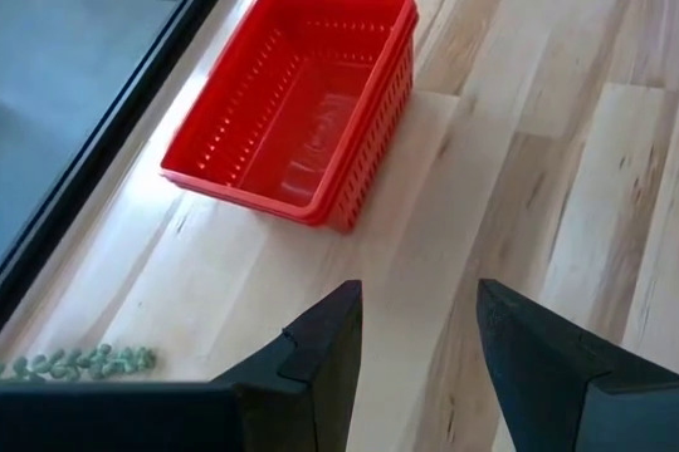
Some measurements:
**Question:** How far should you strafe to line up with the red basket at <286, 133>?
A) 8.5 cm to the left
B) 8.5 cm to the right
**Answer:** A

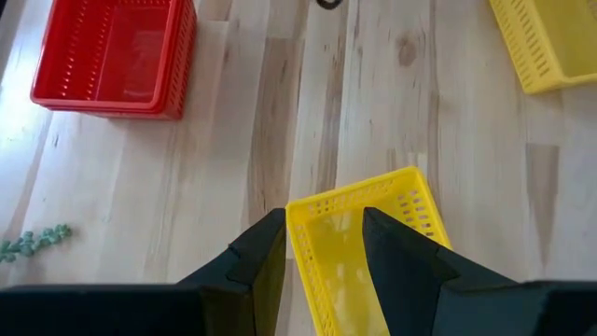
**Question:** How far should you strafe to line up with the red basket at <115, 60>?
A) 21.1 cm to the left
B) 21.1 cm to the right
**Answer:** A

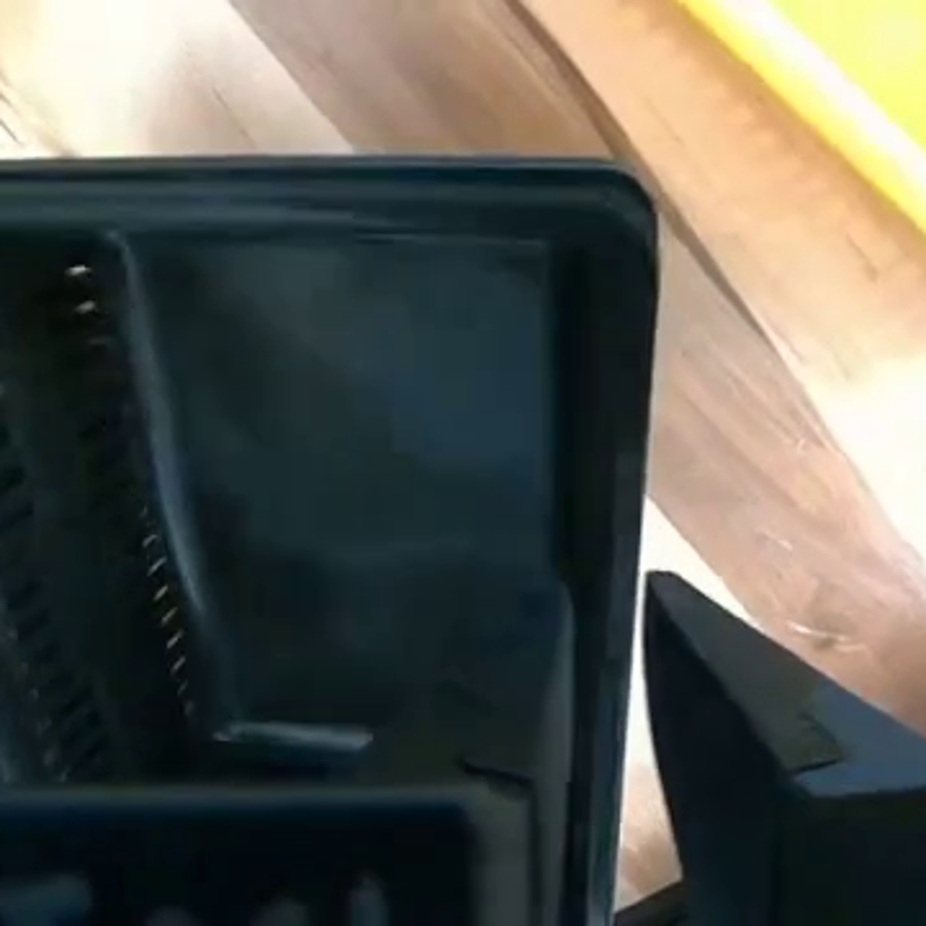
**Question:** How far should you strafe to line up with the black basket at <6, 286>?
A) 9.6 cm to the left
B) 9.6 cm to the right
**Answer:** A

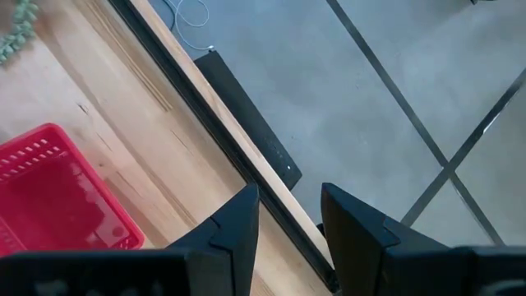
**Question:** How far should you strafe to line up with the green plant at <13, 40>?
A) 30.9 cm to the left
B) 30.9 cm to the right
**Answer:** A

